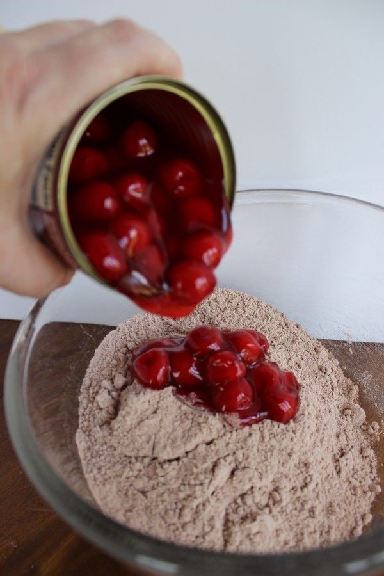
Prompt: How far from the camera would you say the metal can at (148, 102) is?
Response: around 37.5 centimeters

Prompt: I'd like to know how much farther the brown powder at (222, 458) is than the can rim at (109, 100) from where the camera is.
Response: around 9.6 centimeters

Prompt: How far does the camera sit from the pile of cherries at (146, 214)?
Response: around 37.0 centimeters

